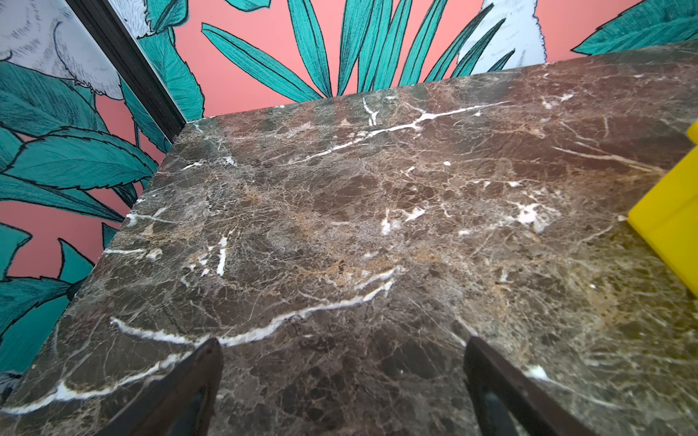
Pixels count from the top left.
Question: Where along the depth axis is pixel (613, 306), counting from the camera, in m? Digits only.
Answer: 0.155

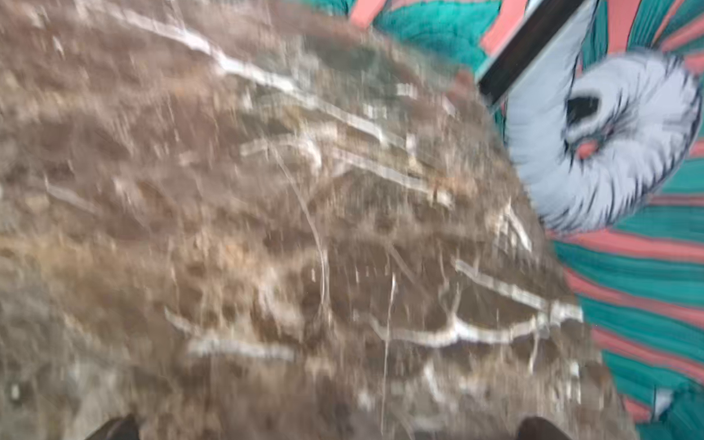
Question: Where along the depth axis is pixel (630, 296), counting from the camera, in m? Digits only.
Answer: 0.349

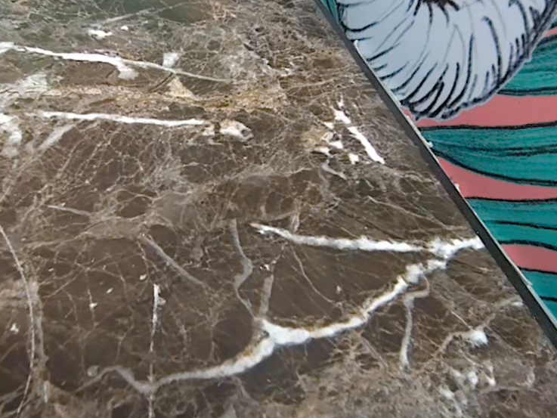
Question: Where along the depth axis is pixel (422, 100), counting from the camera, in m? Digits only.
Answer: 0.397

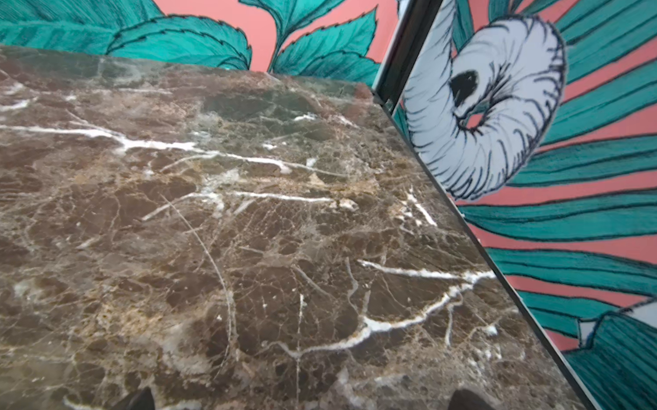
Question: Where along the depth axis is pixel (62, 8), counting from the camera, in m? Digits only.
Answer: 0.301

